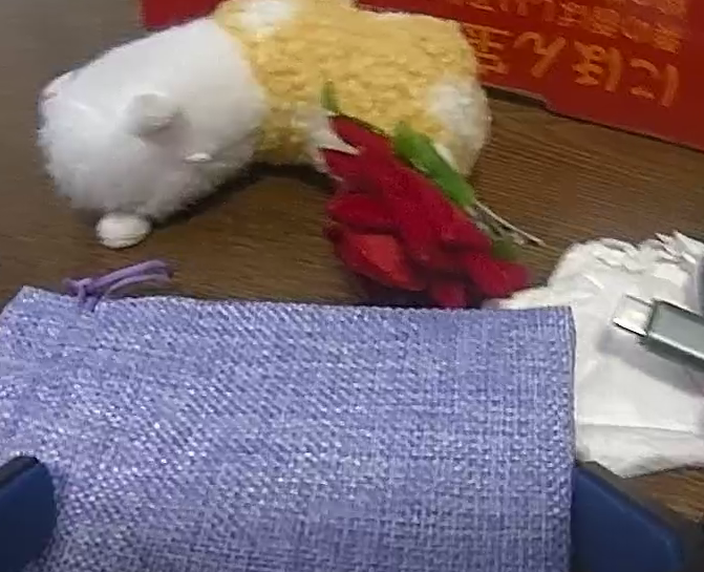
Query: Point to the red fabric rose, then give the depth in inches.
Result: (x=413, y=231), 6.7 in
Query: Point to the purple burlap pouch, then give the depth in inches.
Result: (x=265, y=429), 6.2 in
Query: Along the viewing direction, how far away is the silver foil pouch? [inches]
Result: silver foil pouch not found
